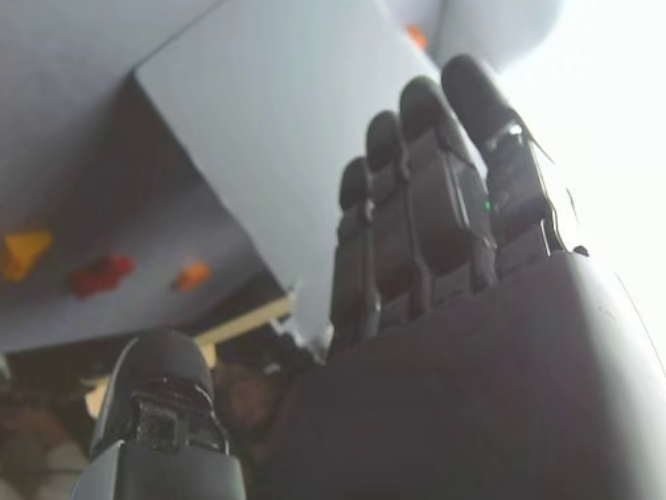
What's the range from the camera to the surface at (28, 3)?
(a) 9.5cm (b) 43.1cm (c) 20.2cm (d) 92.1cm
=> (c) 20.2cm
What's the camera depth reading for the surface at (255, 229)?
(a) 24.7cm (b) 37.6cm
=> (a) 24.7cm
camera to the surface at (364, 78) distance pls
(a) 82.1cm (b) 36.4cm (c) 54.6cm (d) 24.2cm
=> (d) 24.2cm
